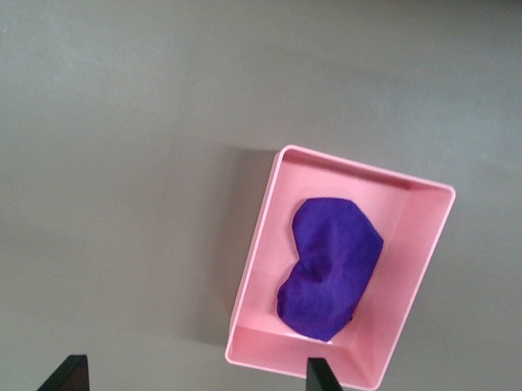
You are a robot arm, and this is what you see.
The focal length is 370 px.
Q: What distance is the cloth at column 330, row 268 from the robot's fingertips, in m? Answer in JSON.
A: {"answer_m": 0.441}
